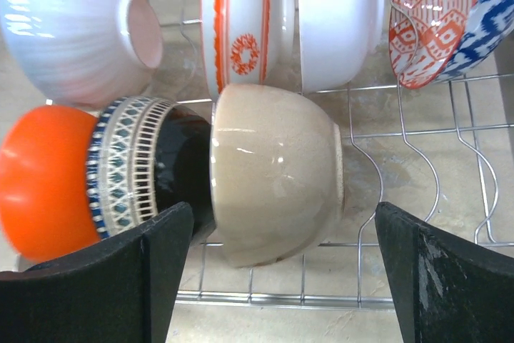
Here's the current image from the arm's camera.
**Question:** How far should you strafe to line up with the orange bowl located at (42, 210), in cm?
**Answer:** To be in line with the orange bowl located at (42, 210), the fingertips should slide 13.6 centimeters left.

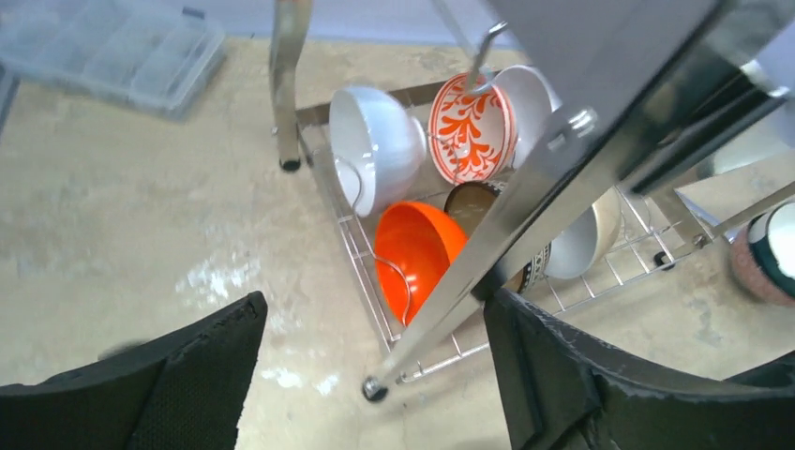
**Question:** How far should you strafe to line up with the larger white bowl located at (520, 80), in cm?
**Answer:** To be in line with the larger white bowl located at (520, 80), the fingertips should slide 13.2 centimeters right.

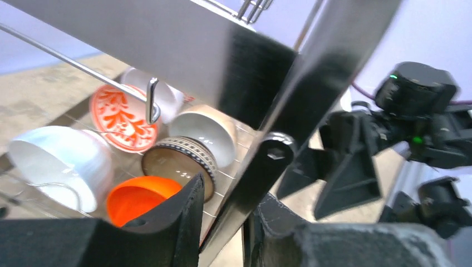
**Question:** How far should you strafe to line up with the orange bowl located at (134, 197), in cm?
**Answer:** To be in line with the orange bowl located at (134, 197), the fingertips should slide 11.4 centimeters left.

